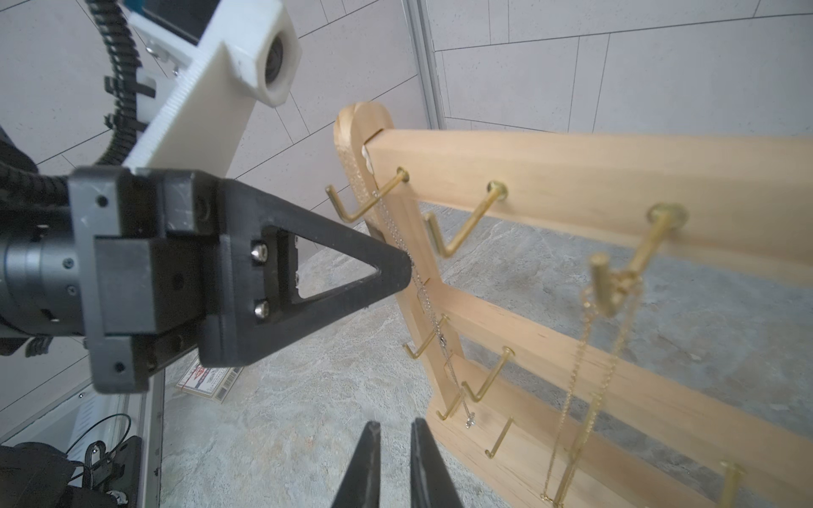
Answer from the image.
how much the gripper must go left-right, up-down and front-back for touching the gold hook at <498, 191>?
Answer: right 3.1 cm, up 6.9 cm, forward 2.4 cm
